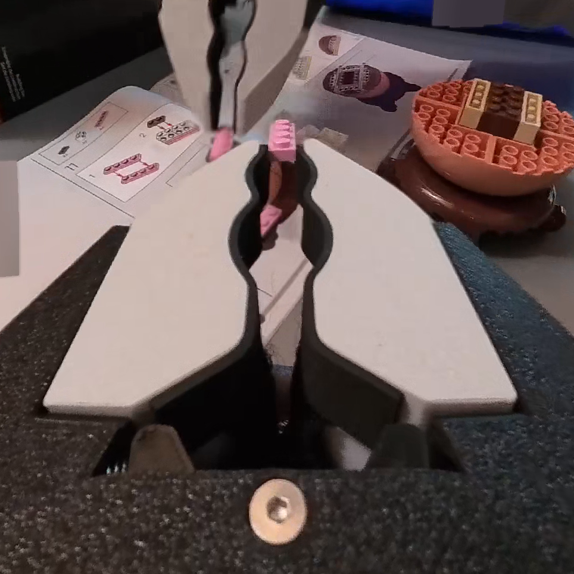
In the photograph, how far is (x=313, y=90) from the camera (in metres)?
0.33

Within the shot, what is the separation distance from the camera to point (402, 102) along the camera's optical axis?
0.33 meters

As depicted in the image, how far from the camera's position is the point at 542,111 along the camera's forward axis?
0.23 metres

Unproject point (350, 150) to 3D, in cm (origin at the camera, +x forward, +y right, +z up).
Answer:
(28.4, 3.9, 8.6)

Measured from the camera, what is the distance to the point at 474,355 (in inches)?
2.92

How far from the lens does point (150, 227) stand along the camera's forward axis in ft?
0.31

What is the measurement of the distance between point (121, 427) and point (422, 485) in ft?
0.12

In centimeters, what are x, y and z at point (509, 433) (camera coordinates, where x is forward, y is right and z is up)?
(6.6, 2.8, -1.7)

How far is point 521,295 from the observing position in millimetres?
82

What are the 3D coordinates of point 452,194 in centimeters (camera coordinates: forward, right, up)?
(22.4, 7.8, 4.6)

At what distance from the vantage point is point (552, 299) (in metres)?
0.23

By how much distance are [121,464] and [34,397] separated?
0.051 feet

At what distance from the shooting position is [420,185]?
0.23m

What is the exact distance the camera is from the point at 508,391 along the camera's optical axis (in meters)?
0.07
